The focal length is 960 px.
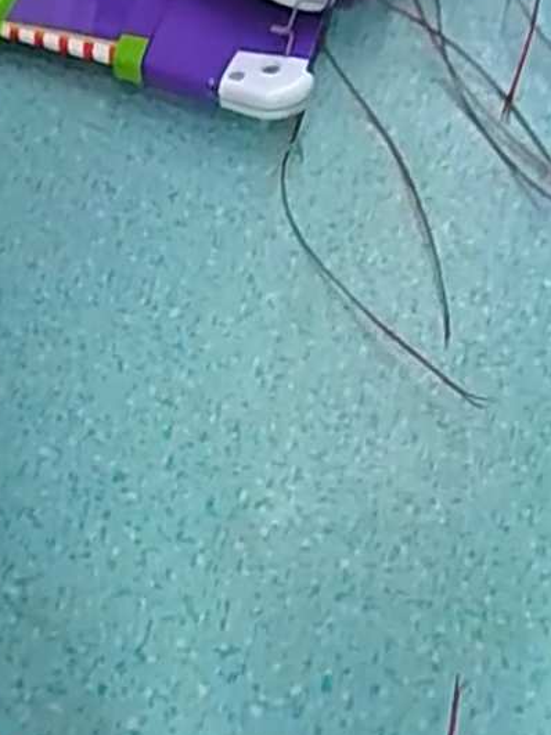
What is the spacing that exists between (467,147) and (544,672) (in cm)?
16.4

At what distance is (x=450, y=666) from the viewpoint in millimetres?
256

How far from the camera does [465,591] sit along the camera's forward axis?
0.264 m

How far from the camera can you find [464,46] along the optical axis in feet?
1.090

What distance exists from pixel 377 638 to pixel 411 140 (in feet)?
0.527

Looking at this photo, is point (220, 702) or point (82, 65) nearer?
point (220, 702)

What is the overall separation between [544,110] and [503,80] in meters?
0.018

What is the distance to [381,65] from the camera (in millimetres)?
326

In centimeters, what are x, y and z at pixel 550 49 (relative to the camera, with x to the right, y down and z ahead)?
(9.7, -11.2, 32.9)

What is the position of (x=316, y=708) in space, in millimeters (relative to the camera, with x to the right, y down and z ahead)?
(10, 85, 252)

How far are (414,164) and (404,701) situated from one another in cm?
16.5

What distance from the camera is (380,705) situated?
0.253 metres

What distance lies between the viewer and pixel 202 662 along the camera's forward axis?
258 mm

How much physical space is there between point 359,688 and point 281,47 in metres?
0.192

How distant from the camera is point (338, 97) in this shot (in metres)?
0.312

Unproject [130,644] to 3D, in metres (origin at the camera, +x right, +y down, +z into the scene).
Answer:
(-0.038, 0.072, 0.261)

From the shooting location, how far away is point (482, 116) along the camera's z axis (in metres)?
0.322

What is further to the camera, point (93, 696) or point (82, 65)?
point (82, 65)

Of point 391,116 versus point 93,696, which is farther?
point 391,116

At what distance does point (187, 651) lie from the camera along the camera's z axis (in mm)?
259

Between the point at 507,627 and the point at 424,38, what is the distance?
0.635 feet
